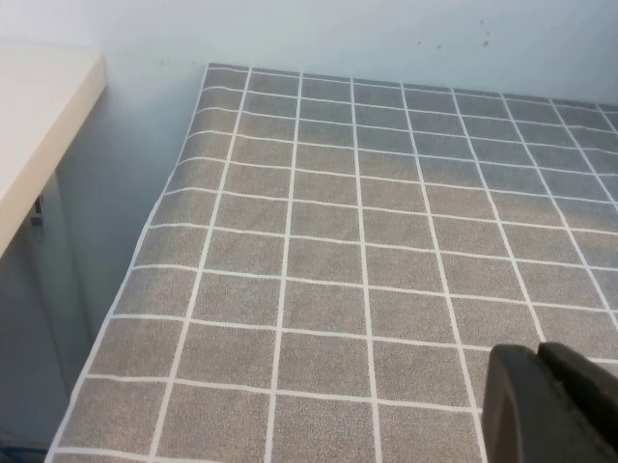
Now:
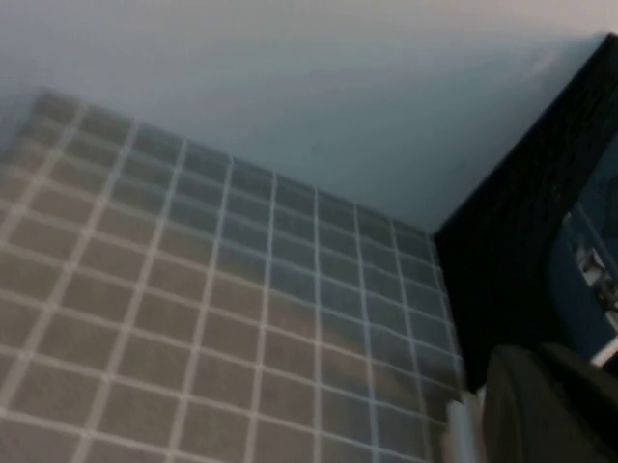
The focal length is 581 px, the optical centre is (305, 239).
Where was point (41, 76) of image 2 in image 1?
[205, 56]
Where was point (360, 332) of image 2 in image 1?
[611, 212]
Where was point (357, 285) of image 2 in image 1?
[587, 170]
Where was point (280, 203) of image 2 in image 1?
[467, 113]
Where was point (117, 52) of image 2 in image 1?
[269, 5]
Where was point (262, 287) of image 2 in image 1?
[481, 189]
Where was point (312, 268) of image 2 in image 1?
[528, 163]
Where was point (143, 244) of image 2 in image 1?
[346, 172]
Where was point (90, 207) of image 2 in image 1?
[287, 151]
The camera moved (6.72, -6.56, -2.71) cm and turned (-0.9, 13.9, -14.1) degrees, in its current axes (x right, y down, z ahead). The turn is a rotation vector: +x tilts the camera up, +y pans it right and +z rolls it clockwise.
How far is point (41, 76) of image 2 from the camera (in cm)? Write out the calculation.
Same point in image 1: (205, 56)
Lens distortion: small
Without the rotation = (205, 56) rotated by (0.9, -13.9, 14.1) degrees = (105, -5)
Parallax in y = -5 - 76 = -81 px
Pixels from centre = -5 - 239 = -244 px
Depth = (focal length * move down - pixels from centre * move ahead) / parallax = (581 * (-6.56) - (-244) * (-2.71)) / (-81) = (-3811.36 - 661.24) / (-81) = -4472.6 / (-81) = 55.2 cm
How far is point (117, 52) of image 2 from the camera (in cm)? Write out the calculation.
Same point in image 1: (269, 5)
Lens distortion: small
Without the rotation = (269, 5) rotated by (0.9, -13.9, 14.1) degrees = (186, -33)
Parallax in y = -33 - 52 = -85 px
Pixels from centre = -33 - 239 = -272 px
Depth = (focal length * move down - pixels from centre * move ahead) / parallax = (581 * (-6.56) - (-272) * (-2.71)) / (-85) = (-3811.36 - 737.12) / (-85) = -4548.48 / (-85) = 53.5 cm
